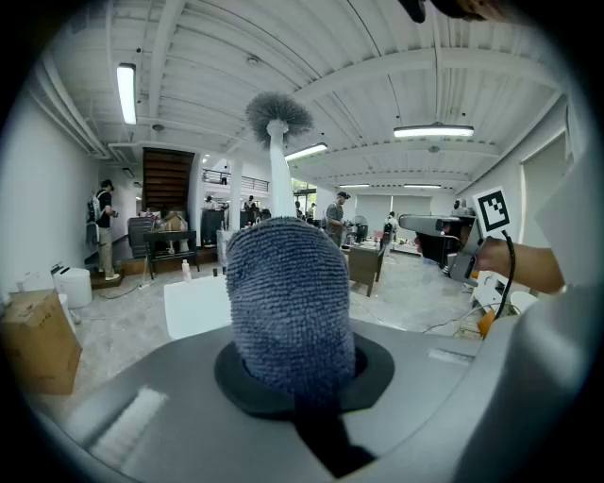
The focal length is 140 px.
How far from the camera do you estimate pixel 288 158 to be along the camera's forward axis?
283.9cm

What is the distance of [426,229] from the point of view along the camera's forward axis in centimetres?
18.5

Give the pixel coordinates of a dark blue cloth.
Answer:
(288, 293)
